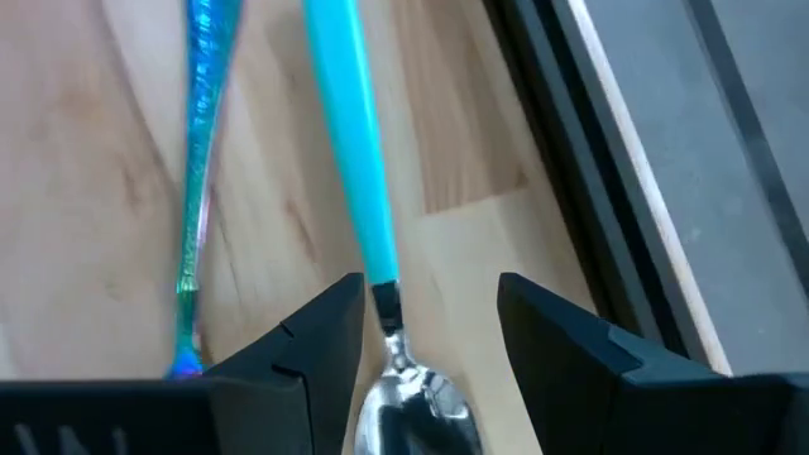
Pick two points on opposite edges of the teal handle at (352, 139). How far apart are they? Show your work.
Physical span ≈ 1.6 cm
Edge pixels: (333, 143), (379, 135)
Apparent span = sqrt((379 - 333)^2 + (143 - 135)^2) = 47 px
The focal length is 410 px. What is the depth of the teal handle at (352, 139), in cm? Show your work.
Depth = focal length * physical span / apparent span = 410 * 1.6 / 47 = 14.0 cm
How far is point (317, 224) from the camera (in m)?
0.14
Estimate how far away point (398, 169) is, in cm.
14.7
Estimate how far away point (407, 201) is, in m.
0.14
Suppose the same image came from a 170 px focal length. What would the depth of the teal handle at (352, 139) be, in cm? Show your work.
Depth = focal length * physical span / apparent span = 170 * 1.6 / 47 = 5.8 cm
